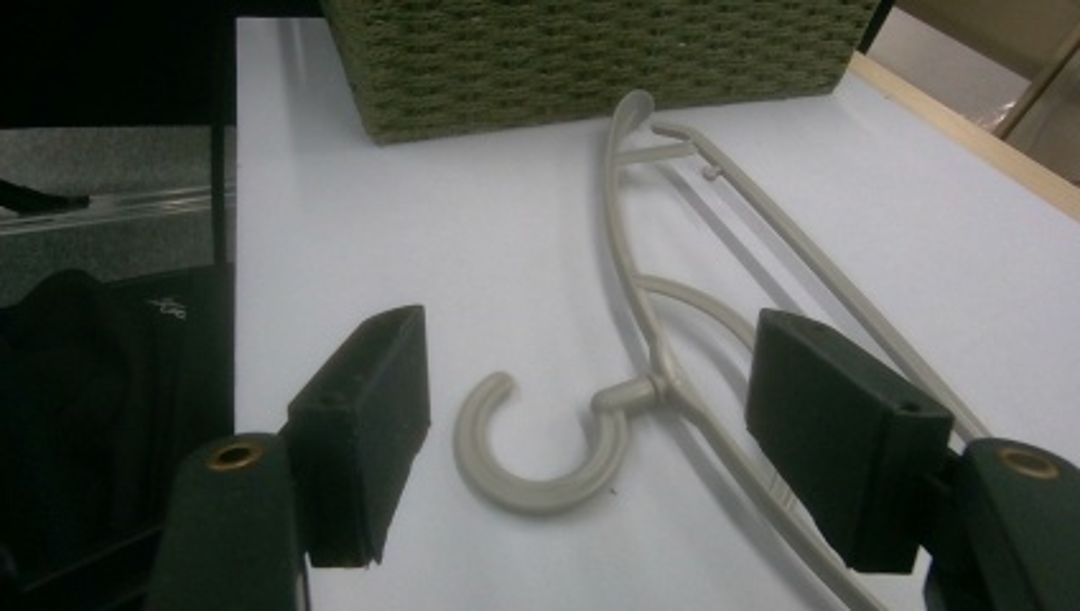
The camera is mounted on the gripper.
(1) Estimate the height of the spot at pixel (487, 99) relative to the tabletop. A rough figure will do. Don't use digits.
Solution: One inch
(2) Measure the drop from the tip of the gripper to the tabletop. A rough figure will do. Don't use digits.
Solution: Four inches
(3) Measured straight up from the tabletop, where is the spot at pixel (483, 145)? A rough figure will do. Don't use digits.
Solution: Zero inches
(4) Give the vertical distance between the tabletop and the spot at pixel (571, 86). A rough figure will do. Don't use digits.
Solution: One inch
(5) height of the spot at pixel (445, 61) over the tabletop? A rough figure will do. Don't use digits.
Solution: Two inches
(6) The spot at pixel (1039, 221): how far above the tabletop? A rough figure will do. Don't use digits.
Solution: Zero inches
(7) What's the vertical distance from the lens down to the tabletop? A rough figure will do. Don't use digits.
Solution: Eight inches
